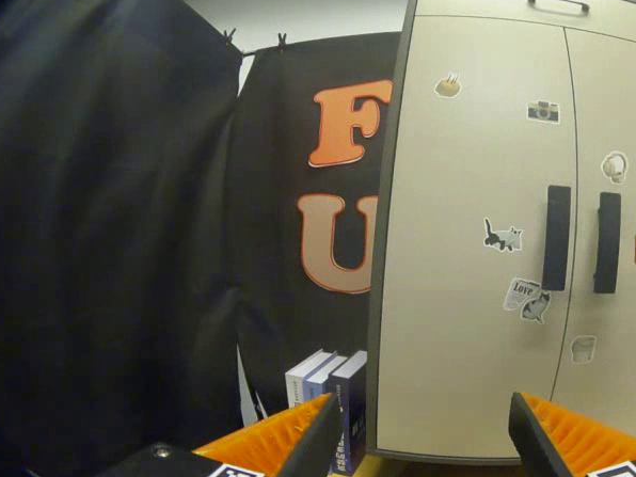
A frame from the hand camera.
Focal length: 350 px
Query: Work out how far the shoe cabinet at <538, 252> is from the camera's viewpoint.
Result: 36.7 centimeters
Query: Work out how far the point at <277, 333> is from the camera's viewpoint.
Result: 113.2 centimeters
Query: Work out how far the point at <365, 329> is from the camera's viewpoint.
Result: 101.7 centimeters
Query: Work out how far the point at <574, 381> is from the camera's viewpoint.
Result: 33.8 centimeters
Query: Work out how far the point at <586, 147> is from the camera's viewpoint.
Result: 33.8 centimeters
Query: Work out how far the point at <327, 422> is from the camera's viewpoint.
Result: 13.1 centimeters
